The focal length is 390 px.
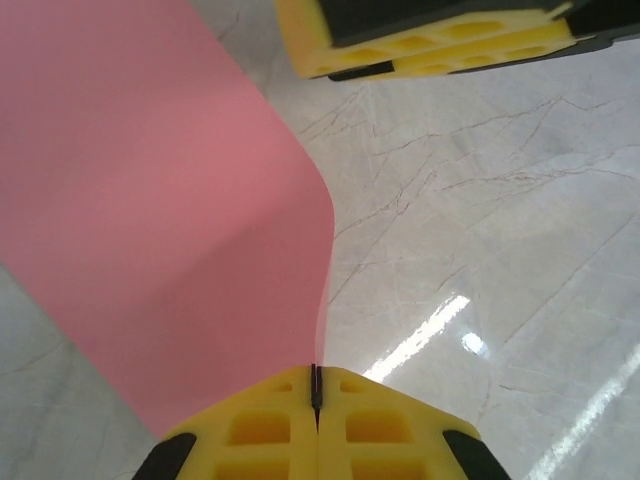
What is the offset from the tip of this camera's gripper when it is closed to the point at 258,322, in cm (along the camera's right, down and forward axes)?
(-2.1, -0.5, 5.1)

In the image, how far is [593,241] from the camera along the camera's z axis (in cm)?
18.7

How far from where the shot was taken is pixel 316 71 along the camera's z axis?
0.095 metres

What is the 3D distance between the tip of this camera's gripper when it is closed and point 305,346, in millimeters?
55

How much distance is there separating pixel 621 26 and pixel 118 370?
16.2 centimetres

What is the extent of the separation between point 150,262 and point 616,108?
0.767ft

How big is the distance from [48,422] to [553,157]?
0.231 metres

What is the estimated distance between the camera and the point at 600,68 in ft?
0.654

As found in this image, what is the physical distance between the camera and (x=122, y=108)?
14.0cm

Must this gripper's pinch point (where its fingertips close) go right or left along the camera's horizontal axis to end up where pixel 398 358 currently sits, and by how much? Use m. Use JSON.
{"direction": "right", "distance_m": 0.033}

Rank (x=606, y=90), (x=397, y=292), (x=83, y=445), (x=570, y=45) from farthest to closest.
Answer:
(x=606, y=90)
(x=397, y=292)
(x=83, y=445)
(x=570, y=45)

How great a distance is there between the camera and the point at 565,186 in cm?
18.6

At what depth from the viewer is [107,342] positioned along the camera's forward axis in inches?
5.16

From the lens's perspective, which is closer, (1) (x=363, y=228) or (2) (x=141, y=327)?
(2) (x=141, y=327)

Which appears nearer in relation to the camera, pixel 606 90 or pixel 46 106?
pixel 46 106

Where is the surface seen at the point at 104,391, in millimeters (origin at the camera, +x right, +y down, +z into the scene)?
(-70, 50, 129)

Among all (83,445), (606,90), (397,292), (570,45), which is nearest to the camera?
(570,45)

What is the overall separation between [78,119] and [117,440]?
0.361 feet

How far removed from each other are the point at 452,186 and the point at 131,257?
13.2 centimetres

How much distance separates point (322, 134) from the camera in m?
0.158

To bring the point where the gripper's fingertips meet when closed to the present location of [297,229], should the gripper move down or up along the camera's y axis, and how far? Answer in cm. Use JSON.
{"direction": "up", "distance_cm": 4.0}

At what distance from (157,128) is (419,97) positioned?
0.358 ft

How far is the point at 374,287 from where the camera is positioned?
157 millimetres

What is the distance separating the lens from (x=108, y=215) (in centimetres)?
13.5

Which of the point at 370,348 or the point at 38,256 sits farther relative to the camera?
the point at 370,348

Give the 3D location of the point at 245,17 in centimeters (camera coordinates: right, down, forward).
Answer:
(-2.7, -8.9, 15.5)

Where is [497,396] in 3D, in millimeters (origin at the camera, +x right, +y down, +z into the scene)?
(78, 66, 165)
